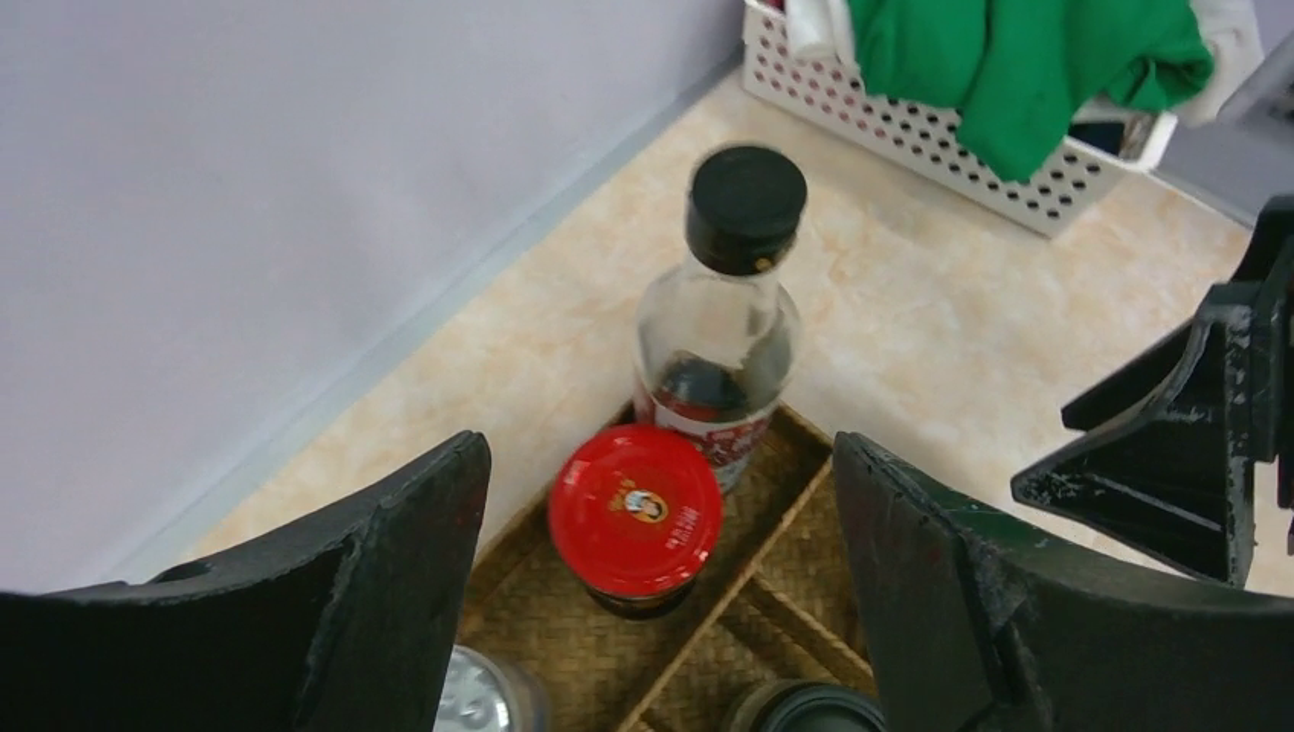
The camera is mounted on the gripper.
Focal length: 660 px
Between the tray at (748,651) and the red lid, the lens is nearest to the red lid.
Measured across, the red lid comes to 6.5 cm.
